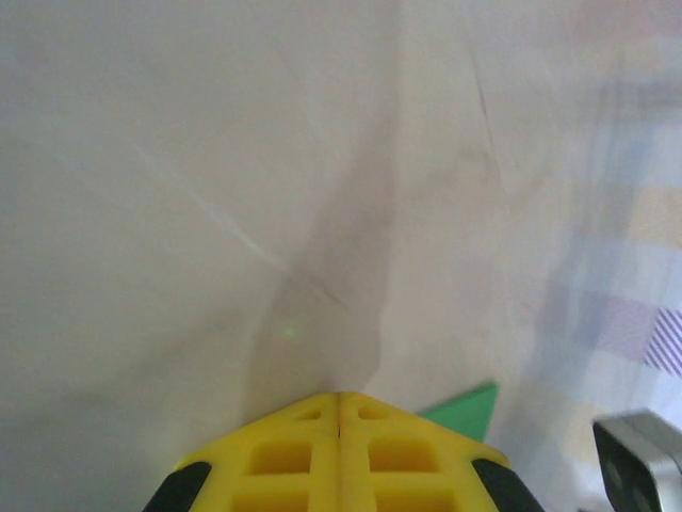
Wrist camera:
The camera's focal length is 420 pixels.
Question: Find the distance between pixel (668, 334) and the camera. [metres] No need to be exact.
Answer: 0.59 m

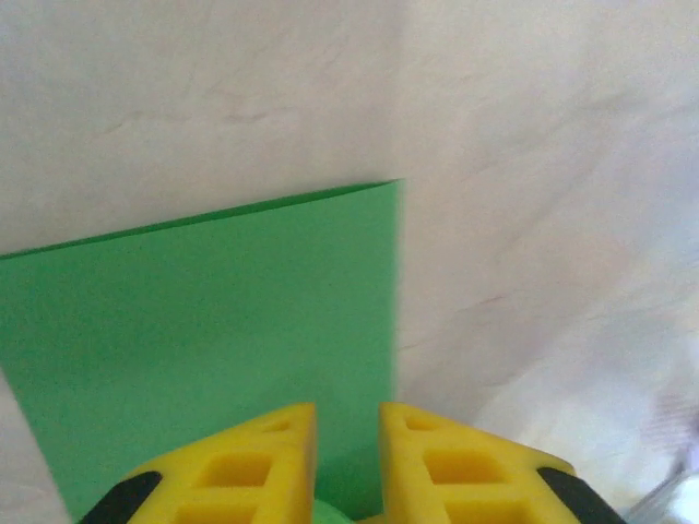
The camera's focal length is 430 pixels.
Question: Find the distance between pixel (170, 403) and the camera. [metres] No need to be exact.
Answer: 0.11 m

